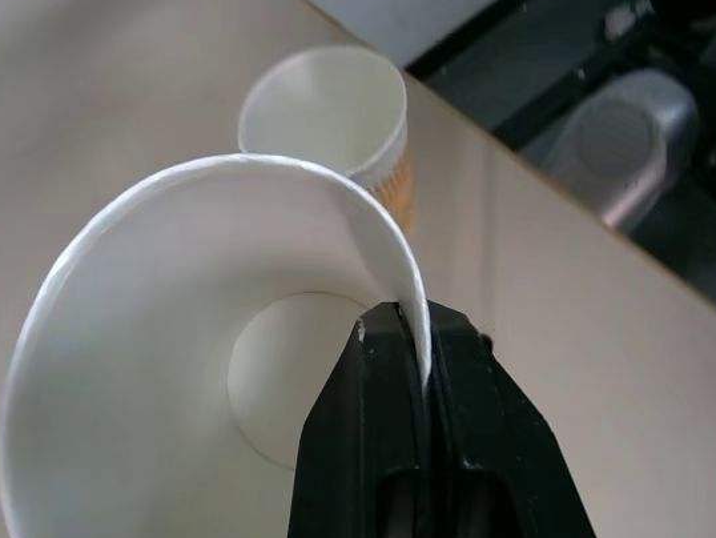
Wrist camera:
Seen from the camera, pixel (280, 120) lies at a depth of 9 inches.
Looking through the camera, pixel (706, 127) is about 16 inches away.
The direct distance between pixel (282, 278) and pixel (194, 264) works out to 1 inch.
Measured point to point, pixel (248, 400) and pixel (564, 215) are 7 inches apart.
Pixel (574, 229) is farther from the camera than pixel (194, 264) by 6 inches.
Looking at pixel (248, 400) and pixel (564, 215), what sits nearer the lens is pixel (248, 400).
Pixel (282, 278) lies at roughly 5 inches from the camera.
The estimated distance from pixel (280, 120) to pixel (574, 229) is 6 inches.
